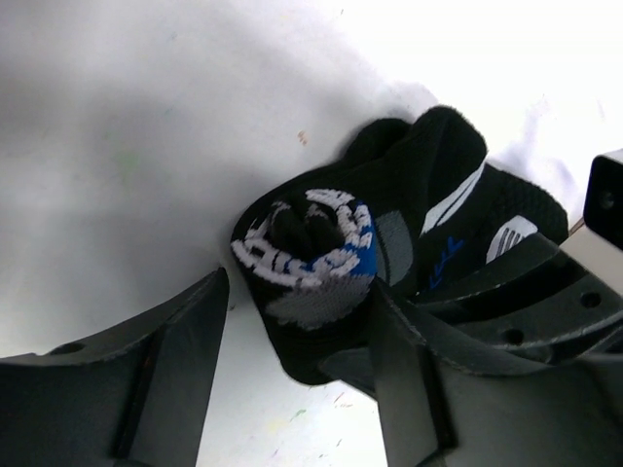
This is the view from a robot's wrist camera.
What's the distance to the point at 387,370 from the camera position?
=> 0.106 m
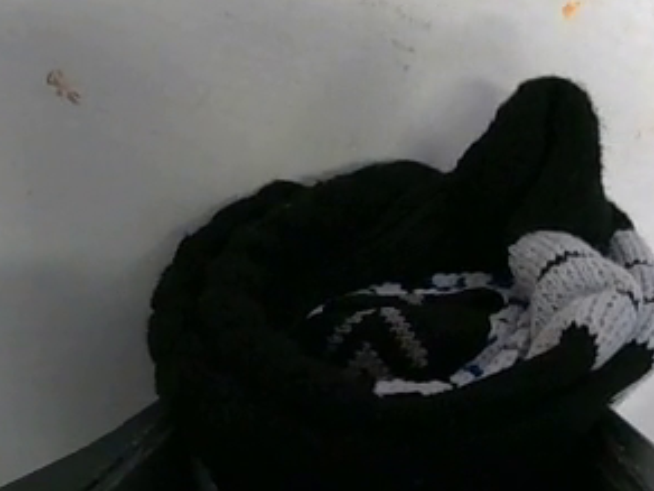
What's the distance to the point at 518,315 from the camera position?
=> 0.129 m
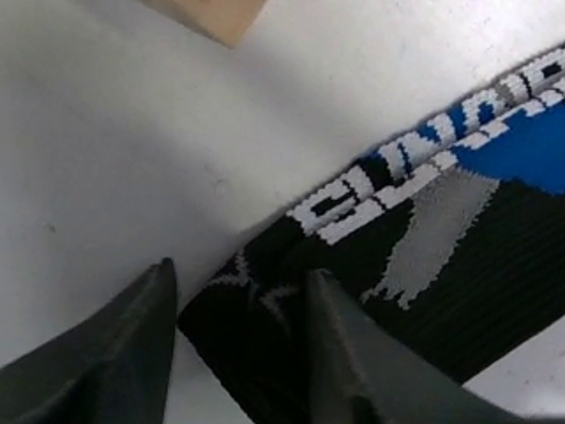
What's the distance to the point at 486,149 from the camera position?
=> 0.169 m
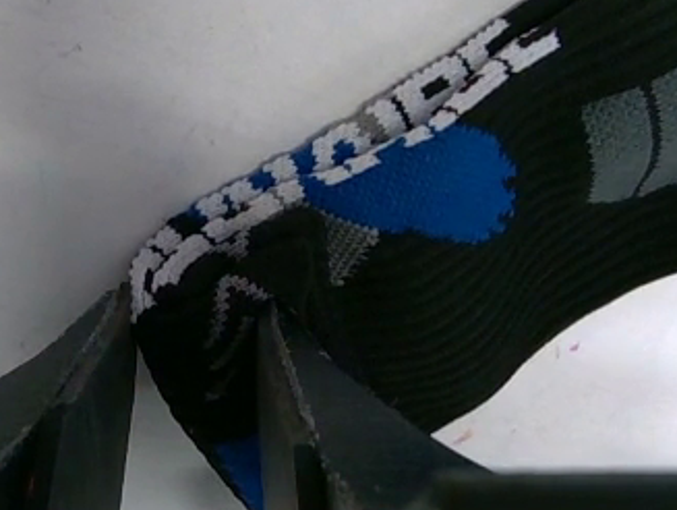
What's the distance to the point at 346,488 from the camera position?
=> 0.066 m
